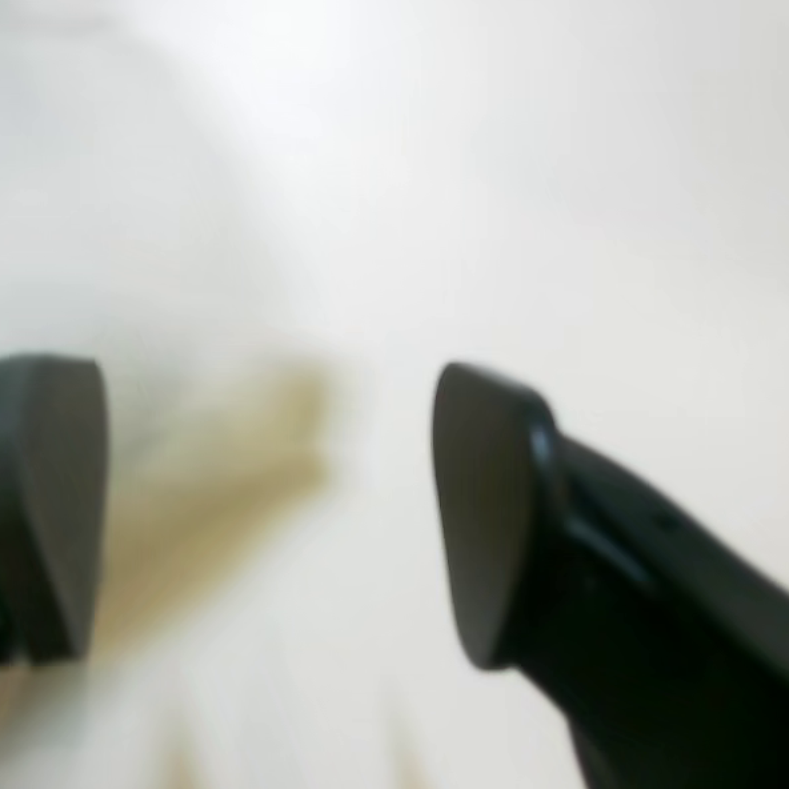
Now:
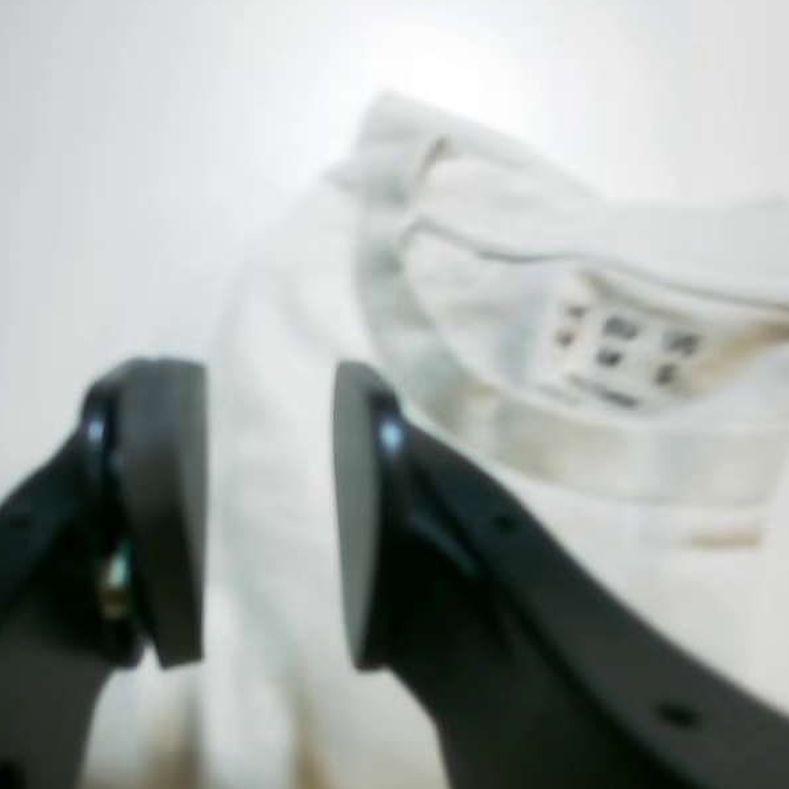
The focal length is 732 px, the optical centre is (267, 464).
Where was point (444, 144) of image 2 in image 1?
out of view
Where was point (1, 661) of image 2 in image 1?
on the gripper
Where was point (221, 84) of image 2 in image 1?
out of view
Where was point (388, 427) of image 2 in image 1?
on the gripper
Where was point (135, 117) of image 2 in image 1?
out of view
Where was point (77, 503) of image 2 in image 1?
on the gripper
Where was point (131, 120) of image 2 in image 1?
out of view
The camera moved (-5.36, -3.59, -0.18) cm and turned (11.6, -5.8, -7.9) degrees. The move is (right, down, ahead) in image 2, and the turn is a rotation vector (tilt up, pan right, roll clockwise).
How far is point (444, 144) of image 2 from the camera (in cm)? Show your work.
In image 1: out of view, so can't triangulate
Depth ≈ 24.8 cm
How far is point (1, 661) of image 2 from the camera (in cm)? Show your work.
In image 1: it moves with the camera, so can't triangulate
Depth ≈ 6.8 cm
